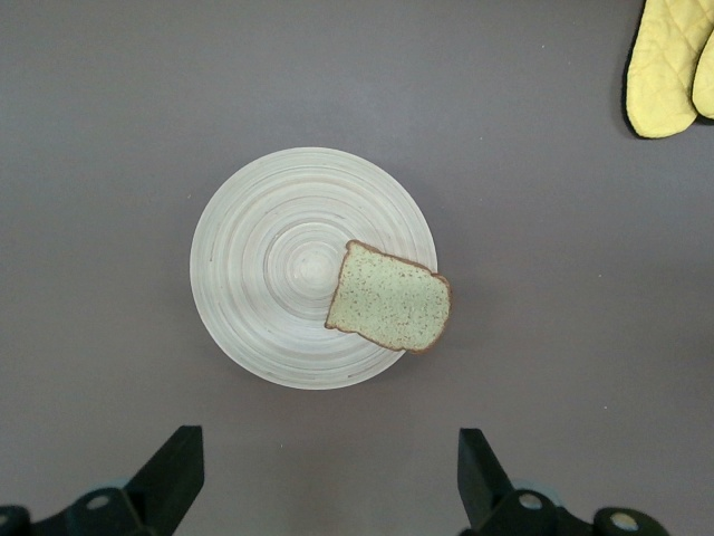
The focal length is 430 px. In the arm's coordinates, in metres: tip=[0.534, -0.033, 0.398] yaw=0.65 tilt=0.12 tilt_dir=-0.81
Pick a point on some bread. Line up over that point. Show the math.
Bread: at (391, 300)
Spot straight below the gripper: (348, 261)
Error right in the image: about 0.051 m
Error up in the image: about -0.047 m
Image right, in the arm's axes = (cos(yaw), sin(yaw)) = (cos(0.65), sin(0.65)) = (0.796, 0.605)
Image up, in the arm's axes = (-sin(yaw), cos(yaw)) = (-0.605, 0.796)
Move = error right * image right + error up * image up = 0.051 * (0.796, 0.605) + (-0.047) * (-0.605, 0.796) = (0.069, -0.007) m
Target = tip + move = (0.534, -0.033) + (0.069, -0.007) = (0.603, -0.040) m
Distance to move = sqrt(0.069^2 + (-0.007)^2) = 0.069 m
Lined up already (within 0.02 m)? 0.069 >= 0.02, so no
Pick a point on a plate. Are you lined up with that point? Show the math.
Plate: at (273, 229)
Spot straight below the gripper: (348, 261)
Error right in the image: about -0.092 m
Error up in the image: about 0.040 m
Image right, in the arm's axes = (cos(yaw), sin(yaw)) = (cos(0.65), sin(0.65)) = (0.796, 0.605)
Image up, in the arm's axes = (-sin(yaw), cos(yaw)) = (-0.605, 0.796)
Move = error right * image right + error up * image up = -0.092 * (0.796, 0.605) + 0.040 * (-0.605, 0.796) = (-0.097, -0.024) m
Target = tip + move = (0.534, -0.033) + (-0.097, -0.024) = (0.437, -0.057) m
Distance to move = sqrt((-0.097)^2 + (-0.024)^2) = 0.100 m
Lined up (within 0.02 m)? 0.100 >= 0.02, so no
